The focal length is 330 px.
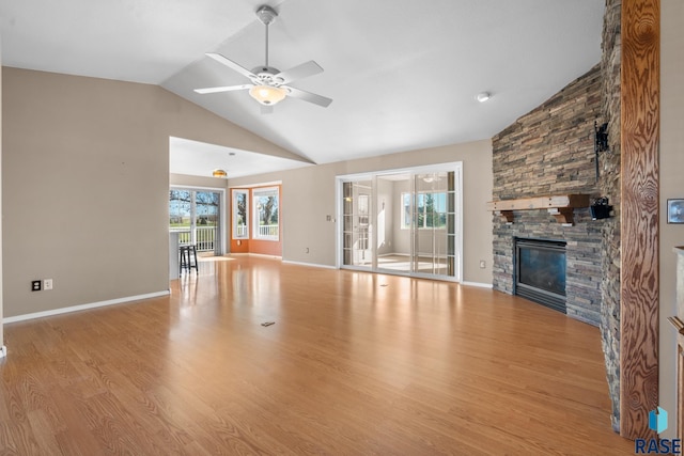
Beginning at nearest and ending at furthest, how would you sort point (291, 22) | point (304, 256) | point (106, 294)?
point (291, 22) < point (106, 294) < point (304, 256)

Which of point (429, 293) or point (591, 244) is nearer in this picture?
point (591, 244)

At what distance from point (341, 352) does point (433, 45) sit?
3.32m

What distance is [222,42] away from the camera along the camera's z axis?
3.81m

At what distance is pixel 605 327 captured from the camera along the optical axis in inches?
102

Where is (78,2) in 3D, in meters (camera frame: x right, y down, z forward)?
(-2.40, -2.05, 2.96)

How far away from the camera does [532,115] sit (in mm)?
4570

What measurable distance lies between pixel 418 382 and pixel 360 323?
1427 millimetres

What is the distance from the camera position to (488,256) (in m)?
5.58

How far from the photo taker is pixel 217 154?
22.5 feet

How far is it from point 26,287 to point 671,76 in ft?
20.0

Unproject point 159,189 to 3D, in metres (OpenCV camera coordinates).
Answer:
(-2.83, -0.60, 5.07)

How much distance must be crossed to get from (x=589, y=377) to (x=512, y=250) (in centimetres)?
282

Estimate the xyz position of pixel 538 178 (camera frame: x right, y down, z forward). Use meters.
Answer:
(2.69, -0.67, 4.47)

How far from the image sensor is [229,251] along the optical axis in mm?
11047

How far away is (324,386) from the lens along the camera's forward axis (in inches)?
92.0

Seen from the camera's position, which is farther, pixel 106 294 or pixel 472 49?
pixel 106 294

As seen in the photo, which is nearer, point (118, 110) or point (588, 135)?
point (588, 135)

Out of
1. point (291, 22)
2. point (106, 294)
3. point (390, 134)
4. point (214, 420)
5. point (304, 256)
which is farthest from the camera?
point (304, 256)

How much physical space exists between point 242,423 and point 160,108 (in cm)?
485

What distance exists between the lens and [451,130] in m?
5.42

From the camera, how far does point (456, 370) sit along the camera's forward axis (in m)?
2.59

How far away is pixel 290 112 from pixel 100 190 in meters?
3.05
